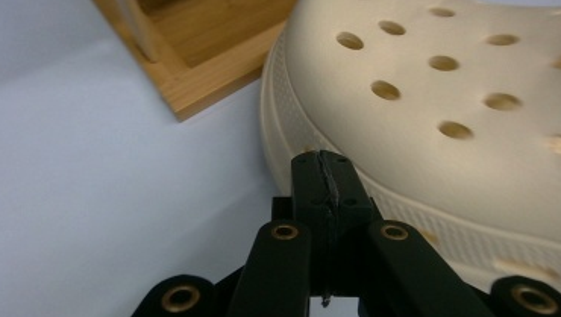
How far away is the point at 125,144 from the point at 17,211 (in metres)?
0.053

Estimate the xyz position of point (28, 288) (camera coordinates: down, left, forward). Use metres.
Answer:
(0.053, 0.103, 0.137)

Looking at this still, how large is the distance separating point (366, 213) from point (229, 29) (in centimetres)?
15.8

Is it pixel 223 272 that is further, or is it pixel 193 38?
pixel 193 38

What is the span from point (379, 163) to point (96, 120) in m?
0.143

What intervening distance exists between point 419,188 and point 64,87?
186mm

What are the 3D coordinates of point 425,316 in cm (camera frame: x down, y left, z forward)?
(2.4, -2.2, 4.9)

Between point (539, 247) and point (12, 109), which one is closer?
point (539, 247)

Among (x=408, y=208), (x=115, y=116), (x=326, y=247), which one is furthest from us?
(x=115, y=116)

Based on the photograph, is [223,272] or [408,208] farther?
[223,272]

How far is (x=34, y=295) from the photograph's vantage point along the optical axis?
0.446ft

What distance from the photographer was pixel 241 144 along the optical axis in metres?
0.167

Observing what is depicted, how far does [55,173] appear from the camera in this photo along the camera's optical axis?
0.522 feet

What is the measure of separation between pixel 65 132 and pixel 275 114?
0.107 m

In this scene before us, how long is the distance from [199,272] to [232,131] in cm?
7.0

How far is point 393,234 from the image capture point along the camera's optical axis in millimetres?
73

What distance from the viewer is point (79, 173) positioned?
0.522ft

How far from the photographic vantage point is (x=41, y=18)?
20.3cm

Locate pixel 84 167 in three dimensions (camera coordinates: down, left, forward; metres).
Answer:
(0.004, 0.094, 0.160)

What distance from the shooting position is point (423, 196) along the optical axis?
106 millimetres

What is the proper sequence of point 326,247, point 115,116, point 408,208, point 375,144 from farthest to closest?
point 115,116 → point 375,144 → point 408,208 → point 326,247

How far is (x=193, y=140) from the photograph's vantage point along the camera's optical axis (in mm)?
168

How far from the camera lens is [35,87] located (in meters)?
0.180
